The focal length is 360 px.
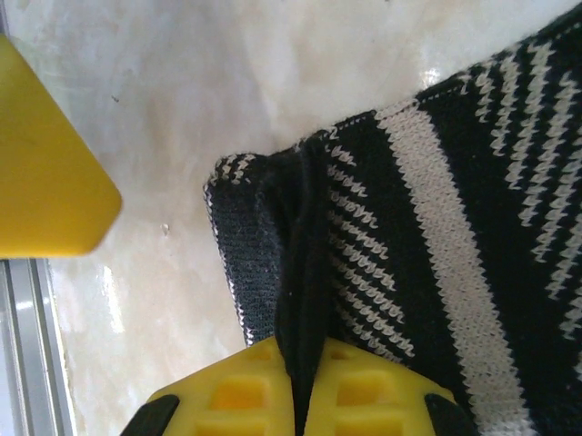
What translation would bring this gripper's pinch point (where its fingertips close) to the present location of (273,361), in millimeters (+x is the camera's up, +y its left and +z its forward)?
(5, 5, -15)

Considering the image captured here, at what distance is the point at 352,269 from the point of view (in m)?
0.094

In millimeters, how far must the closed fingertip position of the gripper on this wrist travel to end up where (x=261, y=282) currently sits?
22

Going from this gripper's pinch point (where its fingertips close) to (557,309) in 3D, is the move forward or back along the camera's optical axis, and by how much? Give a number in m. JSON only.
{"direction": "back", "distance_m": 0.019}

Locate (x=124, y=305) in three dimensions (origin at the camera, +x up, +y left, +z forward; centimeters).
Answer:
(-3.5, 7.0, 14.9)

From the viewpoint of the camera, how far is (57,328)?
17.5cm

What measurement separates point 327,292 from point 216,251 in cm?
5.3

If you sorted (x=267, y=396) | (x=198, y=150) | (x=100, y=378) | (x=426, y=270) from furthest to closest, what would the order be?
(x=100, y=378), (x=198, y=150), (x=426, y=270), (x=267, y=396)

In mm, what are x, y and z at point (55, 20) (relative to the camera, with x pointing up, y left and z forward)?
(106, 124, 187)

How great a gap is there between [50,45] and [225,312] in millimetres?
176

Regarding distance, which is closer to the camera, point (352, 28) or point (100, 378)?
point (352, 28)

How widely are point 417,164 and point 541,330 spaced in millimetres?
45

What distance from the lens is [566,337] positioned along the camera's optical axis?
2.88 inches

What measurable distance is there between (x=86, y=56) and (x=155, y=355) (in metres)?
0.142

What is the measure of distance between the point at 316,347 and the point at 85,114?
15.9 centimetres

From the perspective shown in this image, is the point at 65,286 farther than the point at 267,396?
Yes

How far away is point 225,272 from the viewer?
112 mm

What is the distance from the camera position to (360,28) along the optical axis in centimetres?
9.9

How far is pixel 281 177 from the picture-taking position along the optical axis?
0.093 metres

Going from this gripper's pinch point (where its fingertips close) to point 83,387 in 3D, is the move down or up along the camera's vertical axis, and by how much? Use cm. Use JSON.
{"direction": "down", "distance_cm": 4.1}

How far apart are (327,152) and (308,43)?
0.039m

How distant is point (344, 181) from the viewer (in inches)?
3.69

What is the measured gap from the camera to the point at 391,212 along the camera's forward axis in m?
0.089

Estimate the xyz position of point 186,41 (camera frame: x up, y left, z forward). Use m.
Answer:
(0.069, 0.040, 0.135)

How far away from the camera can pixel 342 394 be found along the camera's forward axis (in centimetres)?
7.0

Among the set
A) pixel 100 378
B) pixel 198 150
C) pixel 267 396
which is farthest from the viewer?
pixel 100 378

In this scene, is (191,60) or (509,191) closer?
(509,191)
